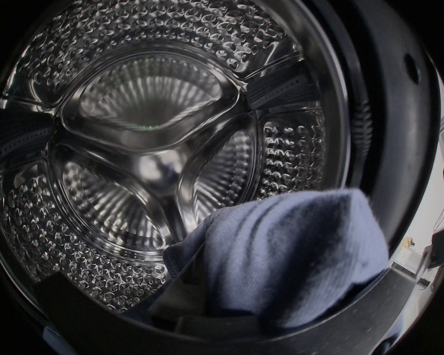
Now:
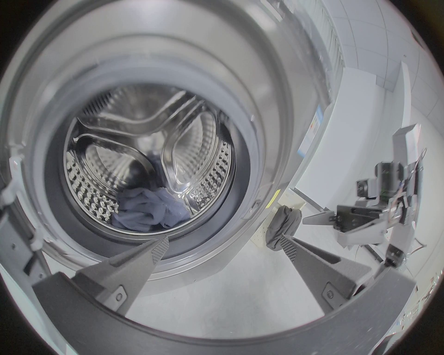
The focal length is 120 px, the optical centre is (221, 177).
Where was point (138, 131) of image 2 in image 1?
[143, 145]
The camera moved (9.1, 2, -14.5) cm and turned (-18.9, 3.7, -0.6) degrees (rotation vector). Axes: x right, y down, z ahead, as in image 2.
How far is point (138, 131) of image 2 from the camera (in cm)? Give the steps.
In image 1: (143, 145)
Lens distortion: too large to triangulate
Estimated depth ~ 29.5 cm
